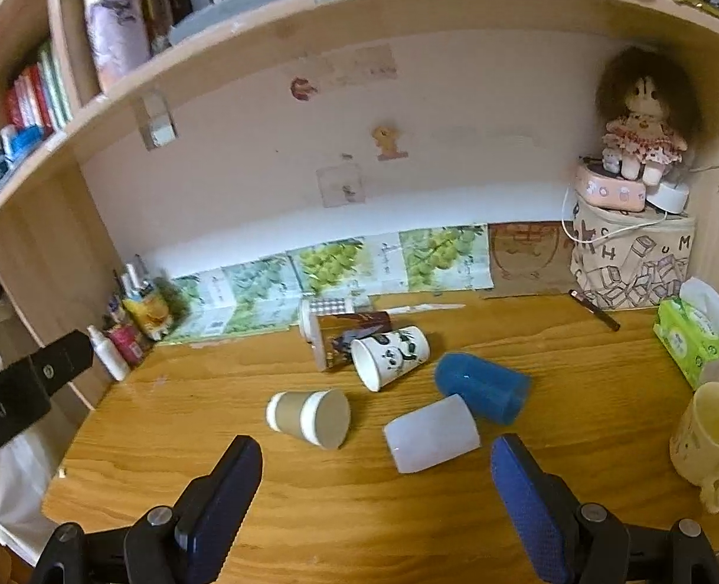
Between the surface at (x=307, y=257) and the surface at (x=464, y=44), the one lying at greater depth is the surface at (x=307, y=257).
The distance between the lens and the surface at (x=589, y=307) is 49.1 cm.
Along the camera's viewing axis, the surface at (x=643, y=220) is 39.0 cm out.
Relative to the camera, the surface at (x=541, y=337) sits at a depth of 47.4 cm.
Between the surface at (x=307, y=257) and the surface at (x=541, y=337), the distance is 42.6 cm.
